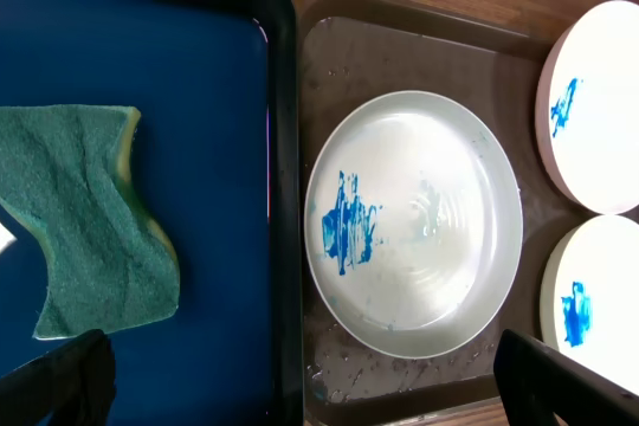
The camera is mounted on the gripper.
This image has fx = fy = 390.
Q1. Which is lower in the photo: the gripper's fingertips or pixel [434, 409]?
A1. pixel [434, 409]

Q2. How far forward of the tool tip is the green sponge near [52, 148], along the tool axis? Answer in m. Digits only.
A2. 0.104

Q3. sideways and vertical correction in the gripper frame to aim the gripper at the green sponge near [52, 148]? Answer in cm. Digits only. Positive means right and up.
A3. (-11.8, 2.1)

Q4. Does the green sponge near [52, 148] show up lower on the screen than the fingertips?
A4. no

